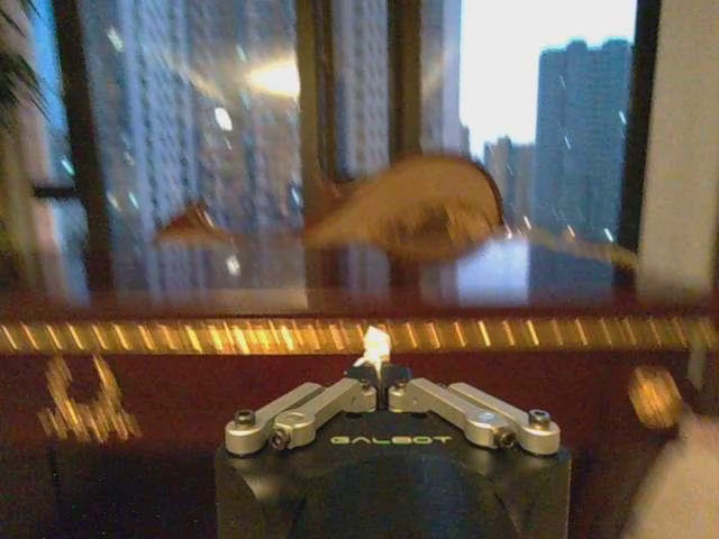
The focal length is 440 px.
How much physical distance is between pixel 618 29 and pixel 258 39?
6.747 feet

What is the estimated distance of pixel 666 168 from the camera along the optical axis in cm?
186.2

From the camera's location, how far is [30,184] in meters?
2.47

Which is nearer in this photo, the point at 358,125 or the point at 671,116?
the point at 671,116

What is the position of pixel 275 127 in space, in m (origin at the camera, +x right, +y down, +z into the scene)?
(-0.472, -0.860, 2.617)

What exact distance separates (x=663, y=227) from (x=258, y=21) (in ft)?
7.69

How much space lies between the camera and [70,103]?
2.57 m

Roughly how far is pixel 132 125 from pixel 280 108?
0.90 meters

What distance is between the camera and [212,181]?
105.36 inches

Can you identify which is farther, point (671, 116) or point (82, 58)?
point (82, 58)

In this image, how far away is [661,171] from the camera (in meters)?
1.91

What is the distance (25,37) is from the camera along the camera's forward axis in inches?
97.87

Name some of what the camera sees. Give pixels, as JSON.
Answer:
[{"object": "paper wad", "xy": [375, 347]}]

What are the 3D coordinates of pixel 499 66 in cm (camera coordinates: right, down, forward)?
(83.2, -118.2, 252.2)

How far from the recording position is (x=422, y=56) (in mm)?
2504

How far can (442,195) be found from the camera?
1.83 m

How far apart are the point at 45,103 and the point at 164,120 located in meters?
0.70
